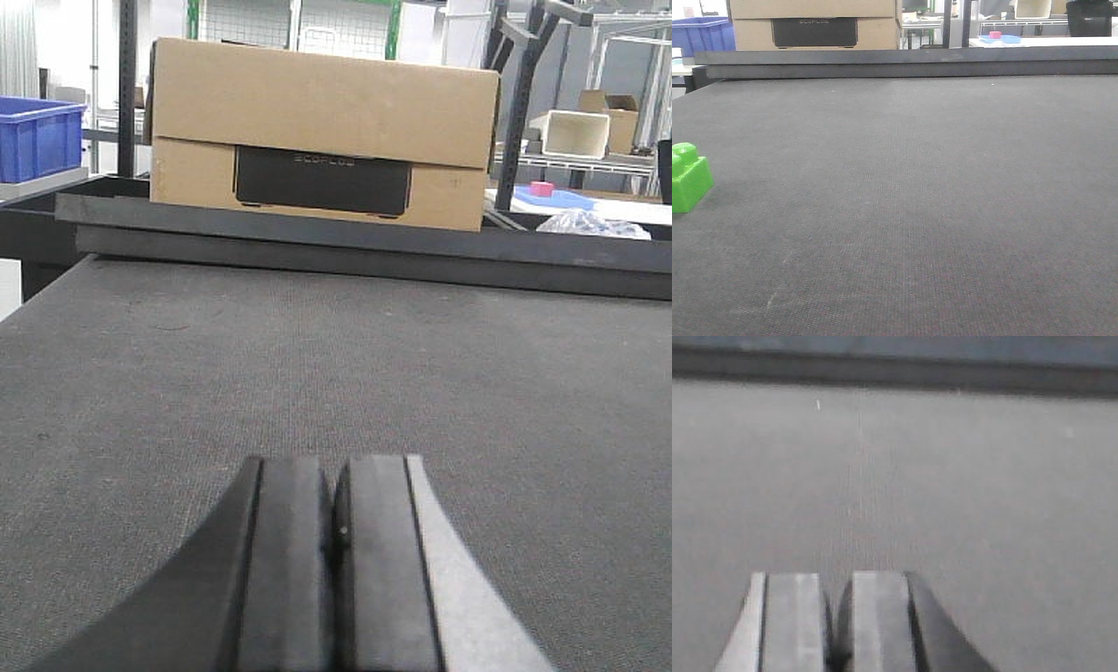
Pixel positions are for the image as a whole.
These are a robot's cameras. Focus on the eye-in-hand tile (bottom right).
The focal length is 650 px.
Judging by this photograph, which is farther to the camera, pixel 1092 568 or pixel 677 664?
pixel 1092 568

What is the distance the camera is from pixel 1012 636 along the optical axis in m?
0.398

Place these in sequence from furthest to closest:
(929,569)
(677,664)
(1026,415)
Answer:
(1026,415) > (929,569) > (677,664)

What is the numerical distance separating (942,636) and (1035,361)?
85.4 centimetres

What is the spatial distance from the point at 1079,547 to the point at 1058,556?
2.6 centimetres

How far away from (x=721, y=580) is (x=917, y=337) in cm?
56.5

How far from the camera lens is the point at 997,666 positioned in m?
0.383

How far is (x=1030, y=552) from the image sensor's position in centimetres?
49.4

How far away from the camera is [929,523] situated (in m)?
0.519

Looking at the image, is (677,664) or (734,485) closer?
(677,664)

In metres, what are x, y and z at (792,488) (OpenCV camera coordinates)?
(-0.089, -0.013, 0.559)

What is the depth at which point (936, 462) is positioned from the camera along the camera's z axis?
643 mm

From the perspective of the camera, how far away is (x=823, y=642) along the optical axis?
0.312ft

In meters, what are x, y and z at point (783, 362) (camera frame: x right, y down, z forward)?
(-0.158, -0.199, 0.897)

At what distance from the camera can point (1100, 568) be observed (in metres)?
0.483

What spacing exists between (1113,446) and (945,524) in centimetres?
30.4

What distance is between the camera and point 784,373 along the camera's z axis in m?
0.903

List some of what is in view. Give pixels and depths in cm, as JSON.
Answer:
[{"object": "belt", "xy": [676, 478], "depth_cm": 56.4}]
